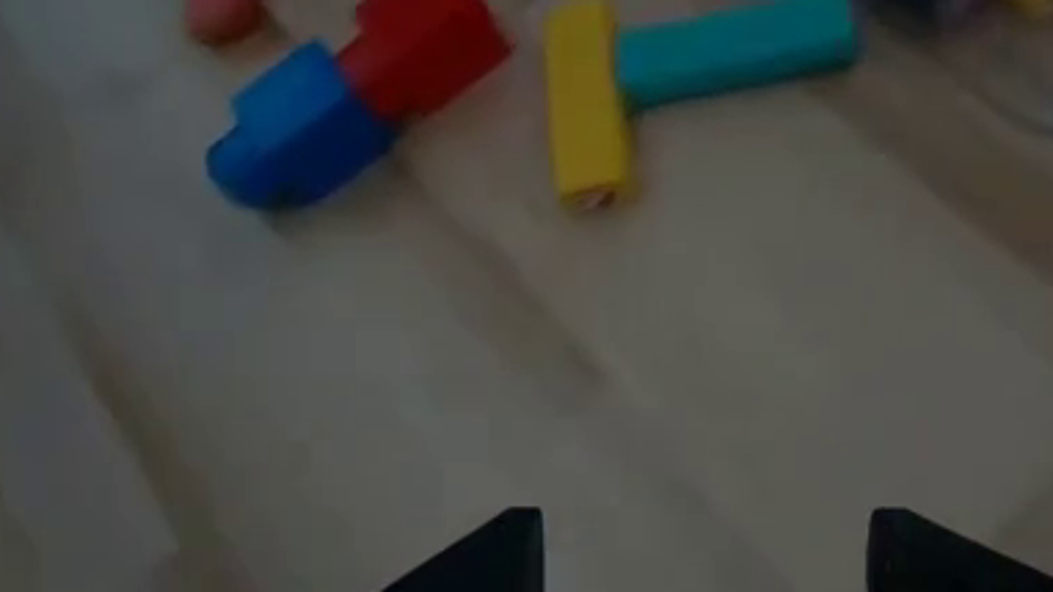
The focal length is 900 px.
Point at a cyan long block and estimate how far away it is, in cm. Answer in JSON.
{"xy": [737, 45], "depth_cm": 28.5}
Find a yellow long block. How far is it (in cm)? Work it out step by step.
Pixel: (580, 100)
Endpoints: (548, 105), (625, 100)
Size in pixels = √((625 - 548)² + (105 - 100)²) = 77 px
True size ≈ 2.5 cm
Distance = focal length · true size / size in pixels = 900 · 2.5 / 77 = 29.2 cm
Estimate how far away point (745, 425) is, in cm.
25.9
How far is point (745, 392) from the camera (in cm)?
26.2
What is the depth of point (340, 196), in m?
0.32
